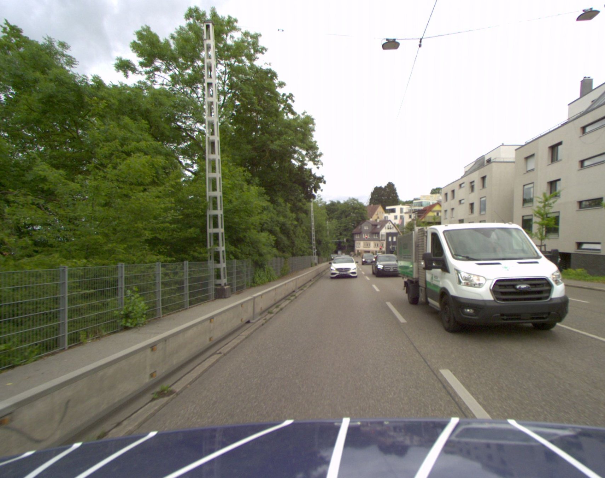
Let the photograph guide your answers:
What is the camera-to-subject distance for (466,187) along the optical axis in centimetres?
4208

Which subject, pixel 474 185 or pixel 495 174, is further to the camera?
pixel 474 185

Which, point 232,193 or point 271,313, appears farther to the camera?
point 232,193

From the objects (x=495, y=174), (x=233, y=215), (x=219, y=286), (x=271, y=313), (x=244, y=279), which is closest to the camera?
(x=271, y=313)

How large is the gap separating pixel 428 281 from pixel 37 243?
330 inches

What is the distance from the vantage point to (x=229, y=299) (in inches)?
443

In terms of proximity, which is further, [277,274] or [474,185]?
[474,185]

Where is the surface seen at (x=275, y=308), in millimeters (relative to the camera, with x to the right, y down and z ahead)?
(-747, 2088, 9705)

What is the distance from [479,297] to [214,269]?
8.12 m

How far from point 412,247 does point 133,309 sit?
264 inches

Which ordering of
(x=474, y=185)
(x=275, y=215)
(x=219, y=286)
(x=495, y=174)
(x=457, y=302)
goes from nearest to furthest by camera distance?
(x=457, y=302)
(x=219, y=286)
(x=275, y=215)
(x=495, y=174)
(x=474, y=185)

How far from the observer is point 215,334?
539cm

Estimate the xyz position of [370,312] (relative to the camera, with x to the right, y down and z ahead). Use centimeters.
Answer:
(194, 207, 877)

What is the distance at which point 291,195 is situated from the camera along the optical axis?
24303 millimetres

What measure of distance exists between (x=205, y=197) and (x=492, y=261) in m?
8.68

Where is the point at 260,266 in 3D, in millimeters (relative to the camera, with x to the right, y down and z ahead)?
(-1848, 1319, 15575)

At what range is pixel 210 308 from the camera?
385 inches

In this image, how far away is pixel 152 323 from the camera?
8556 millimetres

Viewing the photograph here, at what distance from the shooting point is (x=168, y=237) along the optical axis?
10812mm

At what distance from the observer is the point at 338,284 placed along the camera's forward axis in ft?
56.6

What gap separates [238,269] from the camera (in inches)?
518

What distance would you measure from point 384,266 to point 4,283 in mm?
18277

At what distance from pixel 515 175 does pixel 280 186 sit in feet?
88.2
